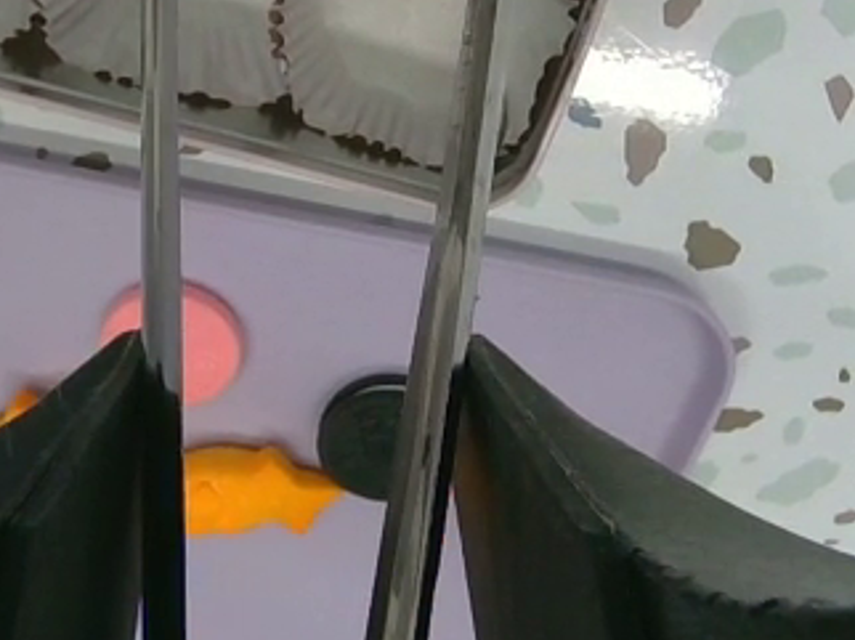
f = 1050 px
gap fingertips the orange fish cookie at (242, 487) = 210 millimetres.
